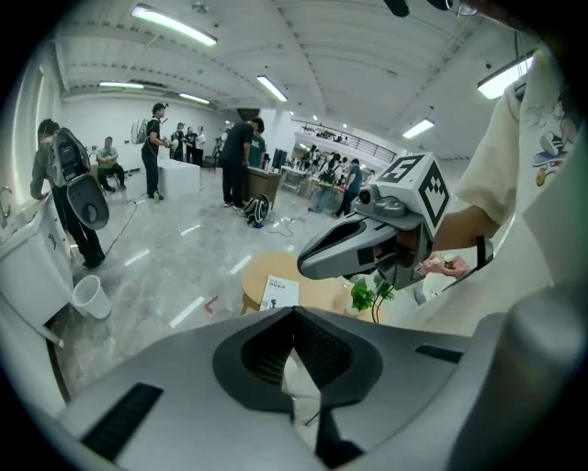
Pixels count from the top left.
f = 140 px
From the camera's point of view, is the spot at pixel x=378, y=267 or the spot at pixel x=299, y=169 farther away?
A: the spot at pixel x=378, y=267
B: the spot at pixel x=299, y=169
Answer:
B
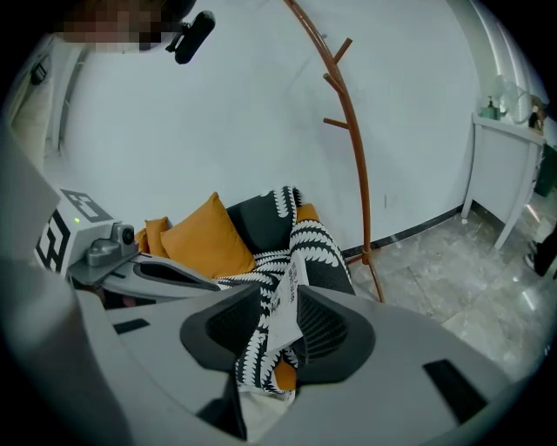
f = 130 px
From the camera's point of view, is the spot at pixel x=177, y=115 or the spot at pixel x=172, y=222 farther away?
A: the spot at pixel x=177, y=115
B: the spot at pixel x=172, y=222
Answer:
B
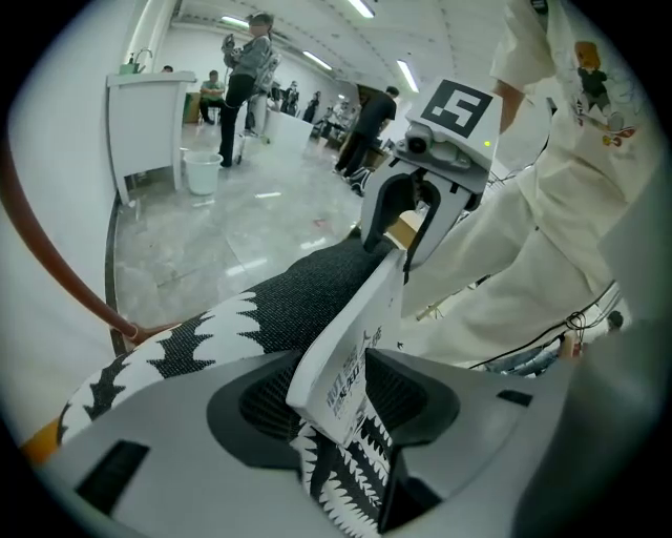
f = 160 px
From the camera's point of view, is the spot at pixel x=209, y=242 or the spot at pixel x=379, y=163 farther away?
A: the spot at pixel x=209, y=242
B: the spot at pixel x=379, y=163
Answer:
B
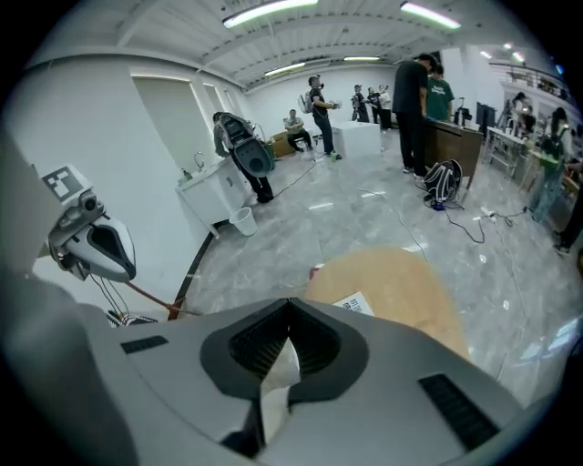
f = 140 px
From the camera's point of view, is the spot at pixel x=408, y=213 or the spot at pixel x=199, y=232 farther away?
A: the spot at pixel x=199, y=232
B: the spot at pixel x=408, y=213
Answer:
A
